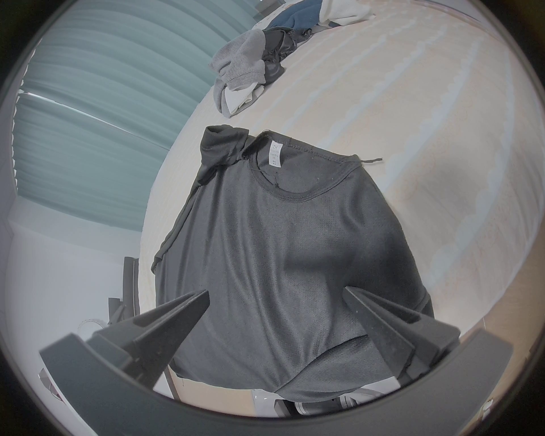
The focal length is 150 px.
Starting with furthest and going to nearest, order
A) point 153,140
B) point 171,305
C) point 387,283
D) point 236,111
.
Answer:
point 153,140
point 236,111
point 387,283
point 171,305

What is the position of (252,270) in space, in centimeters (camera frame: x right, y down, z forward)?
(-2.2, 5.9, 16.2)

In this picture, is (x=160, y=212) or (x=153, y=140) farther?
(x=153, y=140)

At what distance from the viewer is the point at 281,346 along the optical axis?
118mm

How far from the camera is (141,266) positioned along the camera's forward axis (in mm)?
708

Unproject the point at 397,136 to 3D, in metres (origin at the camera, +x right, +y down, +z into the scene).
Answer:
(0.115, -0.075, 0.097)

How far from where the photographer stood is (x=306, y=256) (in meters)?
0.13

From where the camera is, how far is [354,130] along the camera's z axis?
125 millimetres

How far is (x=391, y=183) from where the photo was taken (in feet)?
0.32

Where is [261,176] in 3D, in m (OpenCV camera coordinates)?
(-0.014, -0.055, 0.192)

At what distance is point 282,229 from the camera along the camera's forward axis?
0.15 m

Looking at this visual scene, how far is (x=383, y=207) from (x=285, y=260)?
0.10 metres

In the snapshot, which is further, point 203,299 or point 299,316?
point 299,316

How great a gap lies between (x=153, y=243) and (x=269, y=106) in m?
0.69

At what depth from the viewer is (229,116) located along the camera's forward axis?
311mm

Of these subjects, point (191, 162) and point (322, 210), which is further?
point (191, 162)

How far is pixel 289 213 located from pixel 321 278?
7.1cm

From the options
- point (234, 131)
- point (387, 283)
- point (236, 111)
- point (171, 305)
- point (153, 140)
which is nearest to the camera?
point (171, 305)

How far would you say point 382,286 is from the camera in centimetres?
8.3

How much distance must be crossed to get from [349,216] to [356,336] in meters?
0.10

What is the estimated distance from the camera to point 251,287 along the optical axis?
0.518ft

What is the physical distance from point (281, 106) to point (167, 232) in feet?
1.58

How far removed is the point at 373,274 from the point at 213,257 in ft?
0.69
